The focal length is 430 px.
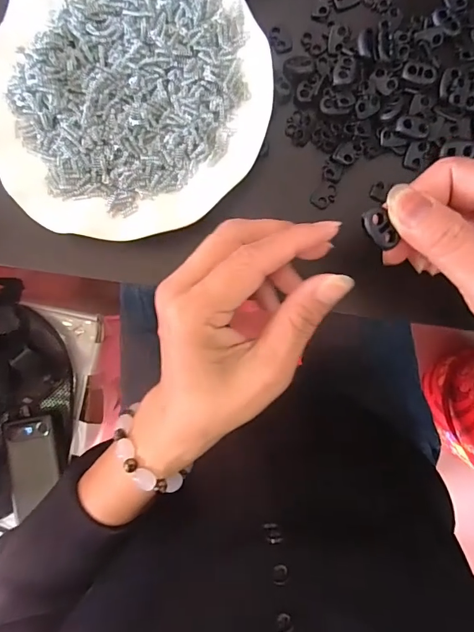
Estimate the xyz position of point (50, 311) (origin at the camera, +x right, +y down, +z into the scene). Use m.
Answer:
(-0.257, -0.009, 0.588)

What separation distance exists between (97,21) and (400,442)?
1.367 feet

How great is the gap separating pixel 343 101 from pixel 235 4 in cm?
9.0

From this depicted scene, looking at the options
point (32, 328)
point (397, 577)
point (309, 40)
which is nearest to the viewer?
point (309, 40)

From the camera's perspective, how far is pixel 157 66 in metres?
0.263

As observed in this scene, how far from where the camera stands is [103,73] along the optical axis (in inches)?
10.36

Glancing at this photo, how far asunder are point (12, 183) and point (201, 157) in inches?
4.75

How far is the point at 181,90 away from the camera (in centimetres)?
26.3

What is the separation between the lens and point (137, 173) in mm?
268

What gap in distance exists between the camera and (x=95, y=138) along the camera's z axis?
0.881 feet

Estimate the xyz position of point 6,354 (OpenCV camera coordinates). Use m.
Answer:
(-0.302, 0.049, 0.562)

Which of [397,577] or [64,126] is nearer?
[64,126]

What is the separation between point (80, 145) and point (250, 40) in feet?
0.414

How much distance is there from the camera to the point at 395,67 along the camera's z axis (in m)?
0.270

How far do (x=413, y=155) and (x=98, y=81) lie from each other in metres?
0.207

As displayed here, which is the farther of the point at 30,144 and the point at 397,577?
the point at 397,577

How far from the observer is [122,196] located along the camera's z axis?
26.8 centimetres

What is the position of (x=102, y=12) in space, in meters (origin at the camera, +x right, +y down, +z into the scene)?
(-0.085, -0.191, 0.258)

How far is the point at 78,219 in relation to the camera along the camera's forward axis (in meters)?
0.267

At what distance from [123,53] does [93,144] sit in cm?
6.0

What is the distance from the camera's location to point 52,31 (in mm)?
257

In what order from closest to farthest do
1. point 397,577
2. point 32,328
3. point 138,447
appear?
point 138,447 → point 397,577 → point 32,328
